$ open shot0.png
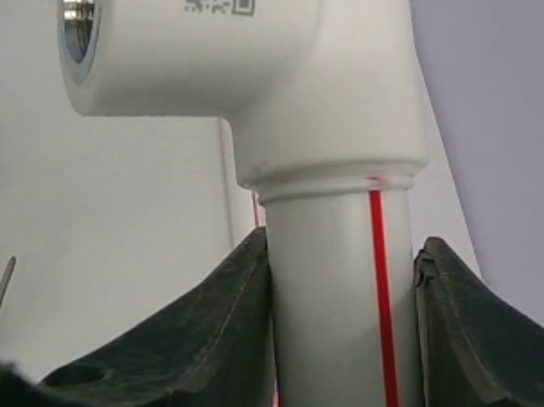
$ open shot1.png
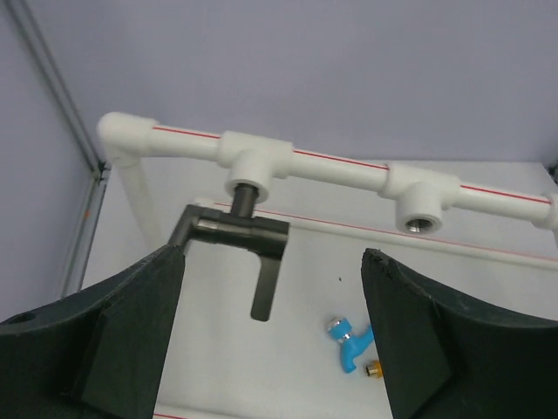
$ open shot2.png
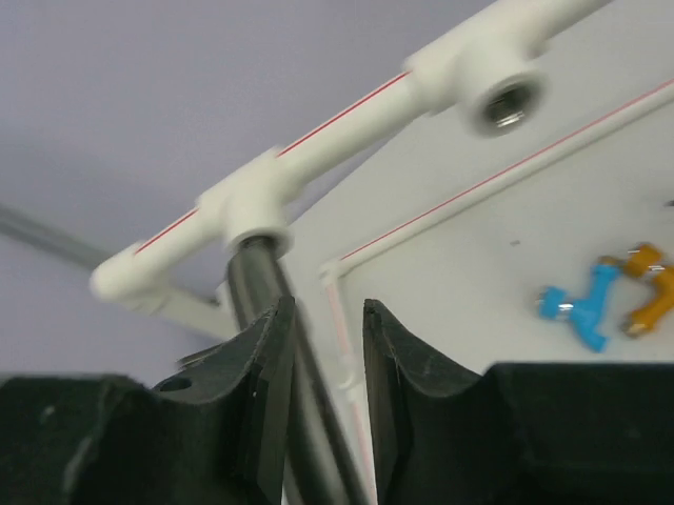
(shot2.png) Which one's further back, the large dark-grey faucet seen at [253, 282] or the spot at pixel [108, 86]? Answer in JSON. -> {"answer": "spot at pixel [108, 86]"}
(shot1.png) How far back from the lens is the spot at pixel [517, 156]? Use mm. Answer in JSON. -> {"answer_mm": 902}
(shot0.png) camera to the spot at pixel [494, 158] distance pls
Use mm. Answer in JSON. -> {"answer_mm": 636}
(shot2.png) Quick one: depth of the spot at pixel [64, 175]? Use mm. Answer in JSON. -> {"answer_mm": 565}
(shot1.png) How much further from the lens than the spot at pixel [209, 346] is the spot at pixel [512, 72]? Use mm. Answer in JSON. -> {"answer_mm": 102}
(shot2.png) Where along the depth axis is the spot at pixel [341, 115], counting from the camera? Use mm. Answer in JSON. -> {"answer_mm": 222}
